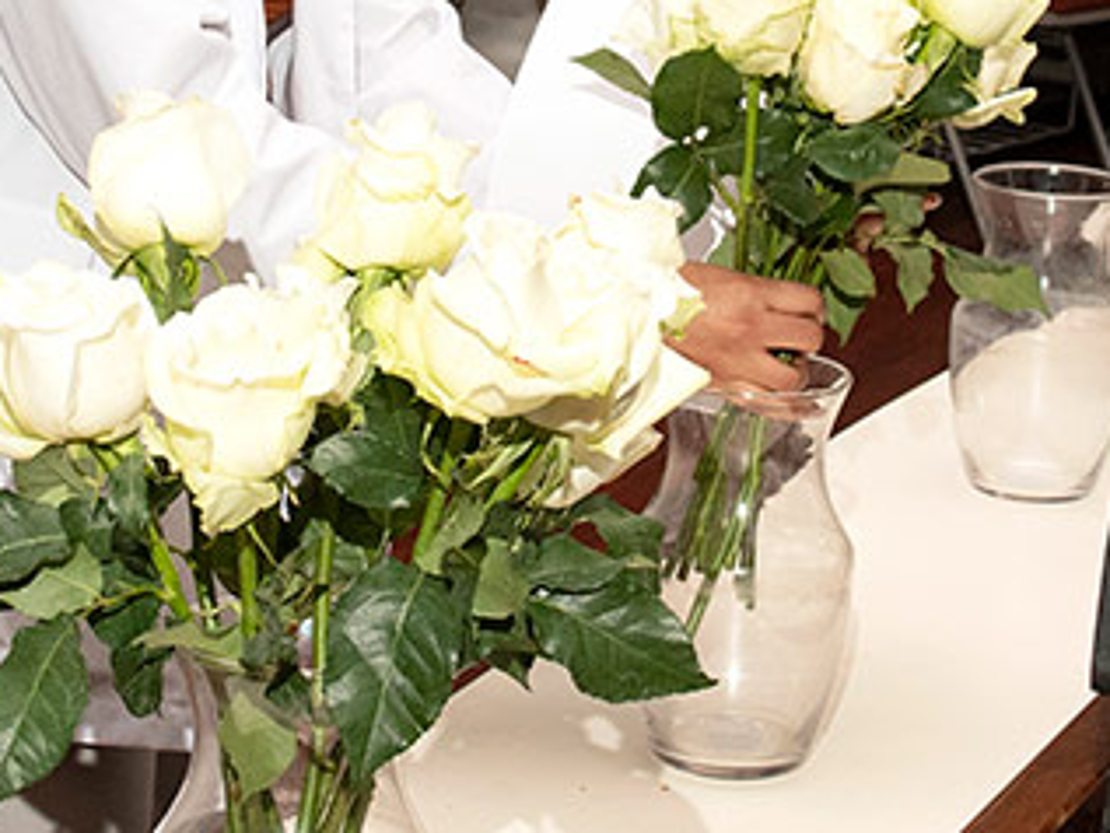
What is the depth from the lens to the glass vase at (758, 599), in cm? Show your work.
Edges: (752, 403), (750, 779)
Real size parallel to the image plane: about 15.6 cm
Size in the image = sqrt((752 - 750)^2 + (779 - 403)^2) = 376 px
Focal length: about 3030 px
Depth = focal length * real size / size in the image = 3030 * 15.6 / 376 = 125.7 cm
